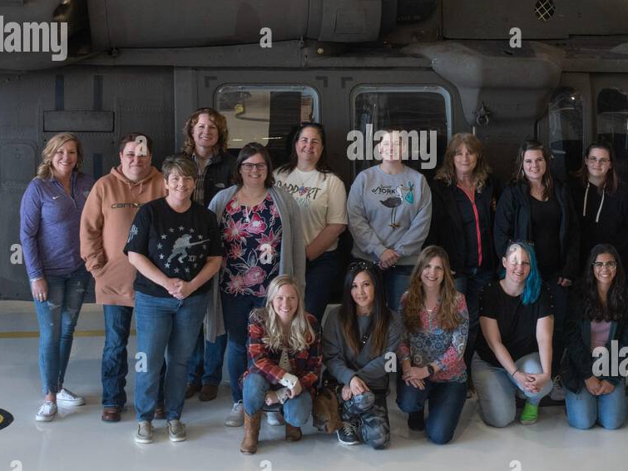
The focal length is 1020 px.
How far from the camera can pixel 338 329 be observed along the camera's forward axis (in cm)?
644

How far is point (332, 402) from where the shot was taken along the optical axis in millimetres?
6475

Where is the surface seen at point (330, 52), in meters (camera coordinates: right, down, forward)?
(0.13, -1.39, 7.73)

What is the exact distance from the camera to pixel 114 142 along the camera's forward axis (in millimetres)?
7621

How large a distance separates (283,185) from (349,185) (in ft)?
2.81

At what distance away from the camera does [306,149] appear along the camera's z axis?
693 cm

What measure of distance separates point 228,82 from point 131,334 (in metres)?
2.64

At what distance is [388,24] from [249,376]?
10.3 feet

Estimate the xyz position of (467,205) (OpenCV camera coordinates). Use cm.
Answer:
(107, -20, 705)

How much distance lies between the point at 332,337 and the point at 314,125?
1.51 m

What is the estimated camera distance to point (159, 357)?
21.2 ft

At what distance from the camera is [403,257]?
6.95m

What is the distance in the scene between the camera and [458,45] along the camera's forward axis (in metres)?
7.81

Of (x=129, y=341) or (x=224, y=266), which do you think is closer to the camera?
(x=224, y=266)

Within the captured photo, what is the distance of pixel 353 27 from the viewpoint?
7643 mm

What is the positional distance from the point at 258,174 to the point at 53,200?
1360 mm

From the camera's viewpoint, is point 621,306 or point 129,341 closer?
point 621,306

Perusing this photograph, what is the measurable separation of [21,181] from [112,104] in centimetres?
86

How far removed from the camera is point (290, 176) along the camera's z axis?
7.03 m

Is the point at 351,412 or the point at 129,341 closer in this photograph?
the point at 351,412

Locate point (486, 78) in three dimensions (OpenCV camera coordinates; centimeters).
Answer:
(127, -116, 741)
